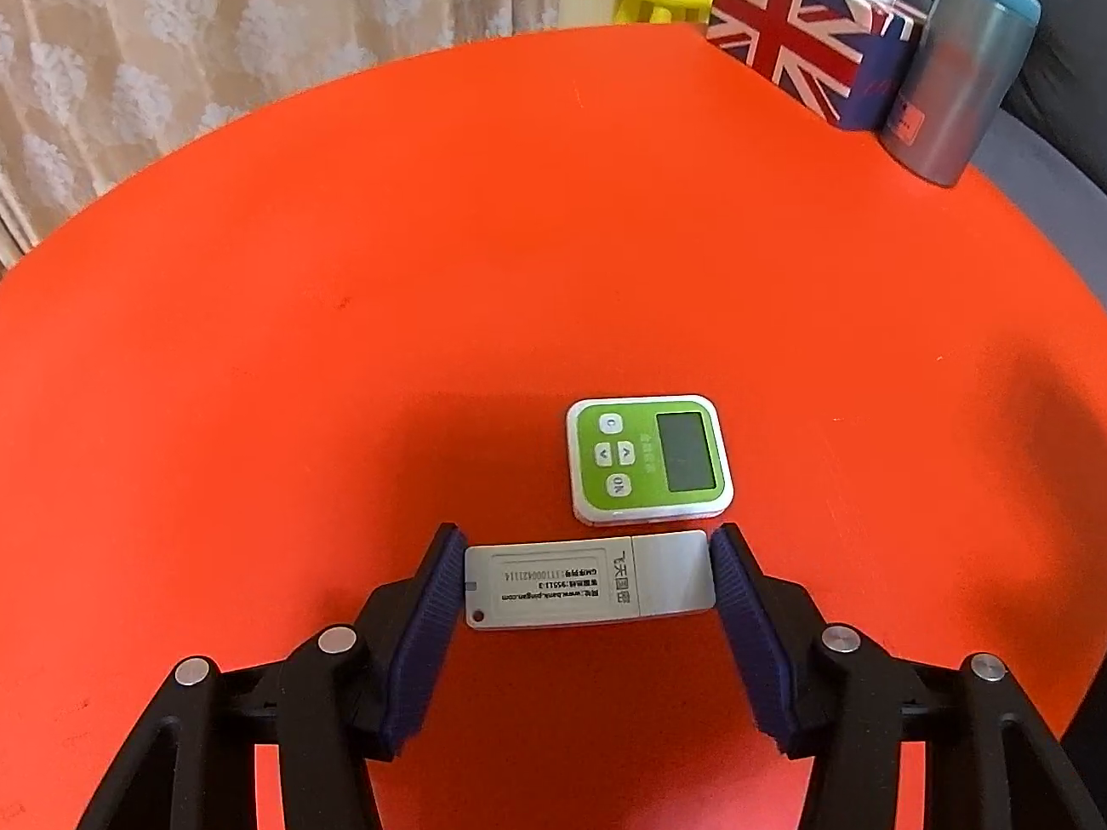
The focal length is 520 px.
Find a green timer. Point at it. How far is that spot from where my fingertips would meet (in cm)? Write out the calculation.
Where the fingertips would meet: at (589, 545), depth ≈ 13.1 cm
Green timer: at (642, 456), depth ≈ 15.3 cm
Ahead = object depth - fingertip depth = 15.3 - 13.1 = 2.2 cm
Right of the fingertips ≈ 1.6 cm
Down from the fingertips ≈ -2.1 cm
Distance = √(ahead² + right² + down²) = √(2.2² + 1.6² + (-2.1)²) = 3.4 cm
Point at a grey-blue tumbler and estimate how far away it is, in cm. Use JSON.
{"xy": [955, 114], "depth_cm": 22.9}
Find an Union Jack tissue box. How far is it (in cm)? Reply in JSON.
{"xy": [836, 49], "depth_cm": 25.2}
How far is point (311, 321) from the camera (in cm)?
18.0
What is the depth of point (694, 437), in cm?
15.8
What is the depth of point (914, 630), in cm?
13.4
